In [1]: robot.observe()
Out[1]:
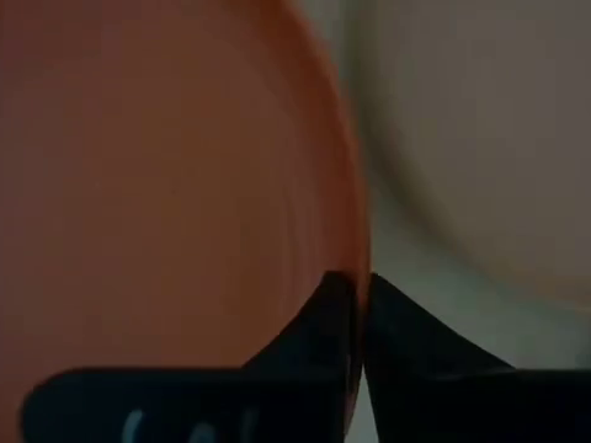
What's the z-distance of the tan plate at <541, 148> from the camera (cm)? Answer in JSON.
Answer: {"value_cm": 13.4}
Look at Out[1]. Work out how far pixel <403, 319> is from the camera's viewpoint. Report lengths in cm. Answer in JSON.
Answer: {"value_cm": 7.6}
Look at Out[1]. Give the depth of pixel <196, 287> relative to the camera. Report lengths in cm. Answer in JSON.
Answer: {"value_cm": 13.7}
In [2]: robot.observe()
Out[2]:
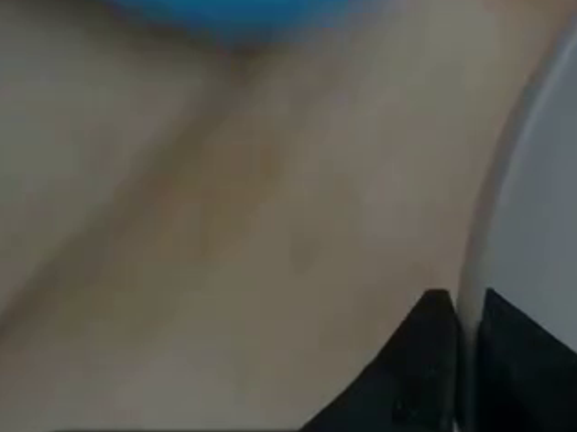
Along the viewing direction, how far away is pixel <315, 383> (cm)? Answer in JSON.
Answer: {"value_cm": 23.7}
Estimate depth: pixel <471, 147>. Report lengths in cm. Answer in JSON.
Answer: {"value_cm": 26.6}
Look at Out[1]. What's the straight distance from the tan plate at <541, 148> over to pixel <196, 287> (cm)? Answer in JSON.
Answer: {"value_cm": 12.9}
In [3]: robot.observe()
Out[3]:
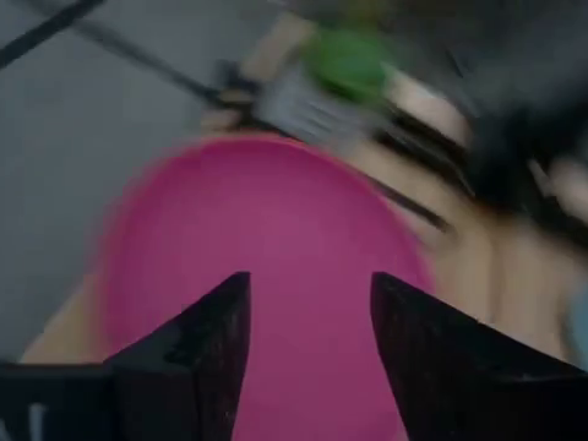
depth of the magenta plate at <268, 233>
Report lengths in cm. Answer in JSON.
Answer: {"value_cm": 26.0}
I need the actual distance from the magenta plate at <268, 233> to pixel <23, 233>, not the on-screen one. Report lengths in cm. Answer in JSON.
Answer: {"value_cm": 116.5}
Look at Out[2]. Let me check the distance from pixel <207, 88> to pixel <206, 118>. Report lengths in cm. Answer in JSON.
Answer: {"value_cm": 1.1}
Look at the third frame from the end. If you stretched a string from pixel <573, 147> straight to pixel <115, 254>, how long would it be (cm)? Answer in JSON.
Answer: {"value_cm": 16.4}
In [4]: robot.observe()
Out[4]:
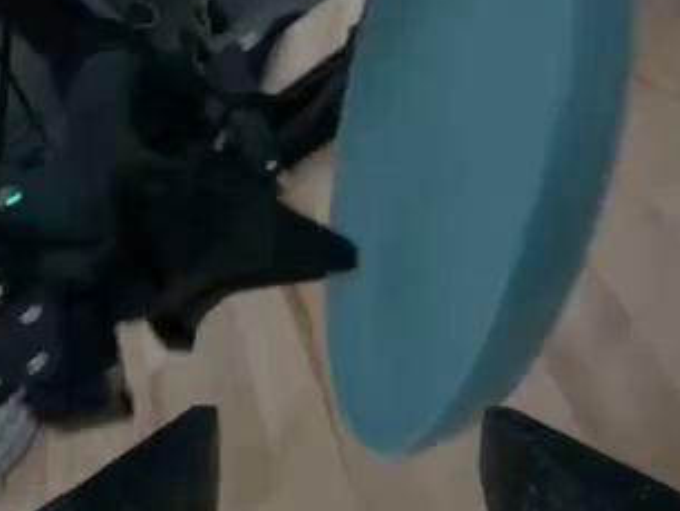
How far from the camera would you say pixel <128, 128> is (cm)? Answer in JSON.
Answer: {"value_cm": 23.1}
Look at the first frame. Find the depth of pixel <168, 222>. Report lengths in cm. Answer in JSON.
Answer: {"value_cm": 13.6}
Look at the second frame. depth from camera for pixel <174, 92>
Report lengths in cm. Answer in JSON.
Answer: {"value_cm": 21.7}
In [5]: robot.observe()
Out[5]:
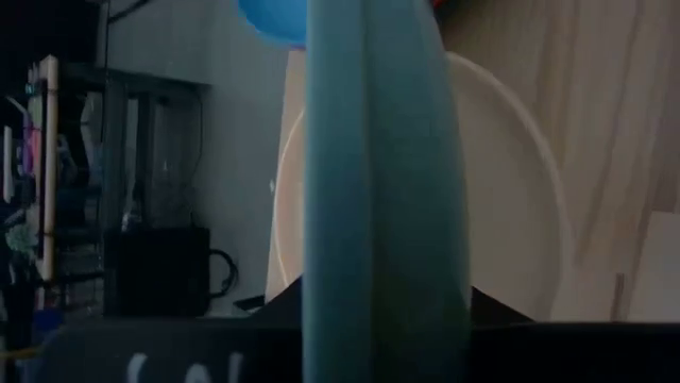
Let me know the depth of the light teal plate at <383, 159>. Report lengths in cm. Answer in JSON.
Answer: {"value_cm": 6.1}
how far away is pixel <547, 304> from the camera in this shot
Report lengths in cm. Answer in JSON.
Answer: {"value_cm": 28.9}
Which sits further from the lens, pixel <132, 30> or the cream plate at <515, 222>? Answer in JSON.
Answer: {"value": "pixel <132, 30>"}
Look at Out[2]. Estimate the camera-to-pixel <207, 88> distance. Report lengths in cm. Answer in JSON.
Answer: {"value_cm": 22.1}
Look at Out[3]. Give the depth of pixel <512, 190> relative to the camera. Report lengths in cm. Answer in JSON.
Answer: {"value_cm": 56.9}
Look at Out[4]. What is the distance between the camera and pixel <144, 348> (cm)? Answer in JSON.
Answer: {"value_cm": 62.6}
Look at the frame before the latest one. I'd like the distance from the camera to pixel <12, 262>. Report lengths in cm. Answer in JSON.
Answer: {"value_cm": 27.1}
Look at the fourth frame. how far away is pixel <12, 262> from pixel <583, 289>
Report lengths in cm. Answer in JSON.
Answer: {"value_cm": 32.3}
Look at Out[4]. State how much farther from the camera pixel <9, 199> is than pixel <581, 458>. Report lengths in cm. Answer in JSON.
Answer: {"value_cm": 18.0}
